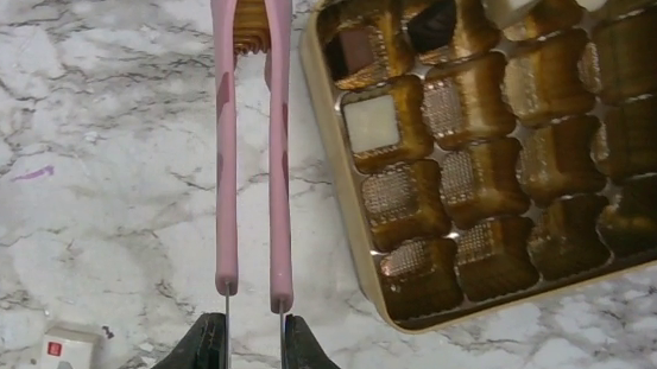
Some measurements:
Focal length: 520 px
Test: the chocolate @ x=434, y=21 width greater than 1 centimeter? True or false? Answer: true
